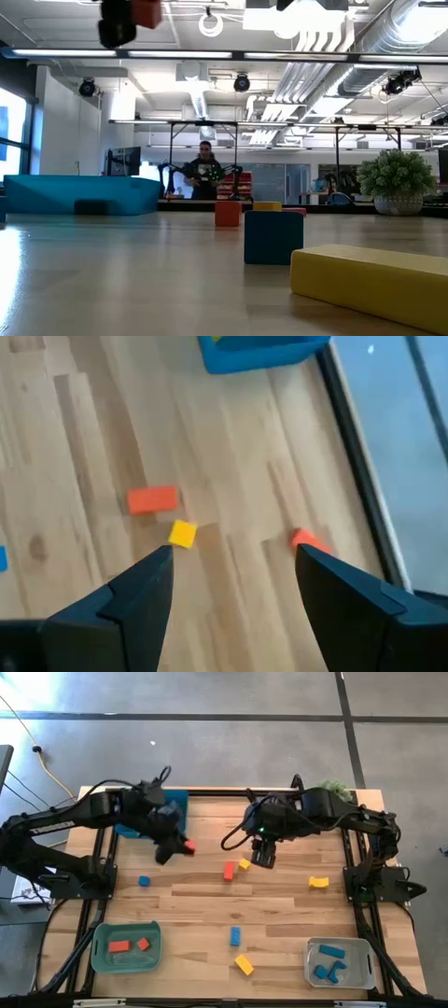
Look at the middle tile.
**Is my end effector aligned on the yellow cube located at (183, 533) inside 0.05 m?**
No.

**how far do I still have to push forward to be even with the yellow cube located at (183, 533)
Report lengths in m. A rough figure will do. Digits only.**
0.26

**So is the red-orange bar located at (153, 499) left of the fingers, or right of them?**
left

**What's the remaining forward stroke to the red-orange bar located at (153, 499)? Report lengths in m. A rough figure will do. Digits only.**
0.27

